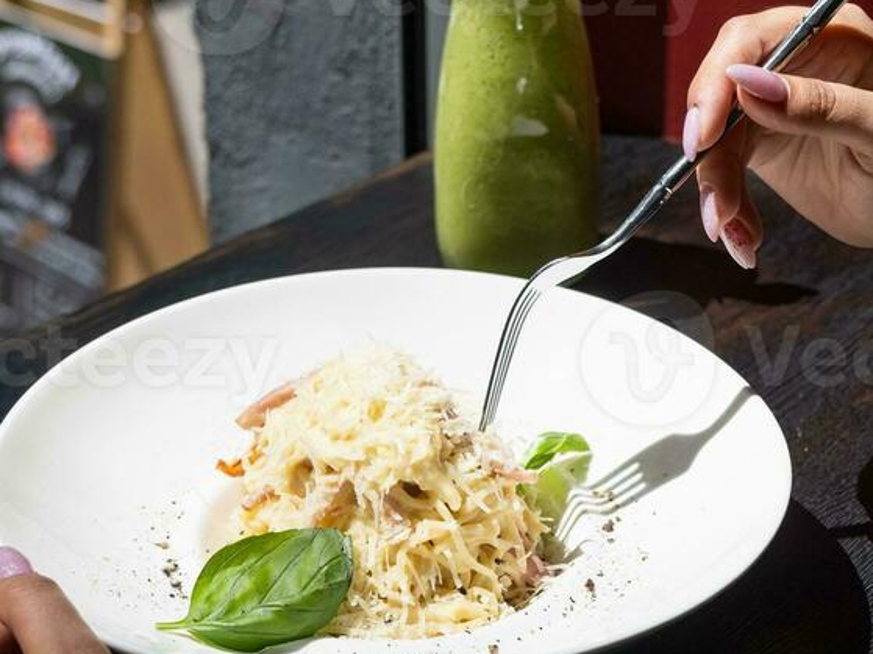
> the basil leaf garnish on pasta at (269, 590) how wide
Roughly 32 millimetres
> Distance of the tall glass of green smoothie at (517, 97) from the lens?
Roughly 882 millimetres
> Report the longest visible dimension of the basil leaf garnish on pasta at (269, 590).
Roughly 59 millimetres
